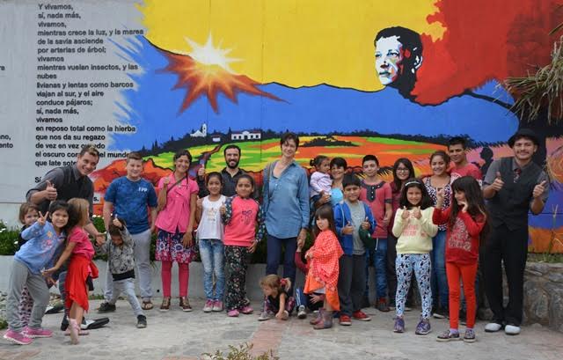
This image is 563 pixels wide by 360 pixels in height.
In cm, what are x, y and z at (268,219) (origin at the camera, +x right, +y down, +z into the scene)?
(-14, 43, 651)

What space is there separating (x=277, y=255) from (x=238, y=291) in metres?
0.58

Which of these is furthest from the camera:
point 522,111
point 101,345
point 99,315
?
point 522,111

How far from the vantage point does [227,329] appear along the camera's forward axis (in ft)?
19.1

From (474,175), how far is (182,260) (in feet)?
11.1

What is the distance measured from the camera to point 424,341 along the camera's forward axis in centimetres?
550

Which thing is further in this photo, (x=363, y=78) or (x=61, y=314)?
(x=363, y=78)

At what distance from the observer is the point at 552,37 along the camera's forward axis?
7.59 m

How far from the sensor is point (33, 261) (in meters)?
5.34

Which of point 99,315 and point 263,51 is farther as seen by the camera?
point 263,51

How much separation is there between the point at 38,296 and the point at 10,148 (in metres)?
3.77

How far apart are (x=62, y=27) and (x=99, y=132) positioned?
159 centimetres

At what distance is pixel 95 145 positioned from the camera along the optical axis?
27.5 feet

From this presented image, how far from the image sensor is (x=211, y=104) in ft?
26.7

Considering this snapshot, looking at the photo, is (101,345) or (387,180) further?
(387,180)

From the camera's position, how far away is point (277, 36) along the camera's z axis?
8047mm

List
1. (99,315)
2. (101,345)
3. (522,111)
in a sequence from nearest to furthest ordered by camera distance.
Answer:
(101,345)
(99,315)
(522,111)

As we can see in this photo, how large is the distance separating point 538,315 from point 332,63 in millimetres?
3978

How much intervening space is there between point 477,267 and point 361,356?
1.64 m

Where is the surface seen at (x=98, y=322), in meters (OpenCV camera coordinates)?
(-1.80, 1.40, 5.89)

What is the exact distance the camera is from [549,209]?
7.47m

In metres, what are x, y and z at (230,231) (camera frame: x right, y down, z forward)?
(-0.56, 0.57, 6.54)

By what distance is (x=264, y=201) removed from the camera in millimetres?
6613
